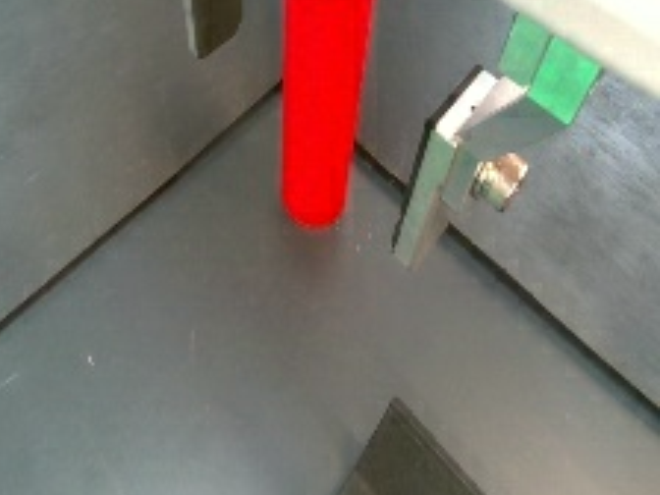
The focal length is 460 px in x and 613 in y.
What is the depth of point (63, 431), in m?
0.28
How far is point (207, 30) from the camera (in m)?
0.15
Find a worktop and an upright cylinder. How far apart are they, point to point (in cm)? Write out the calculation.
Worktop: at (113, 396), depth: about 28.6 cm
Upright cylinder: at (325, 78), depth: about 25.8 cm
Offset across the image: about 19.2 cm
Depth offset = 28.6 - 25.8 = 2.8 cm
Straight-line distance = sqrt(offset across the image^2 + depth offset^2) = sqrt(19.2^2 + 2.8^2) = 19.4 cm
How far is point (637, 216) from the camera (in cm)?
27.9
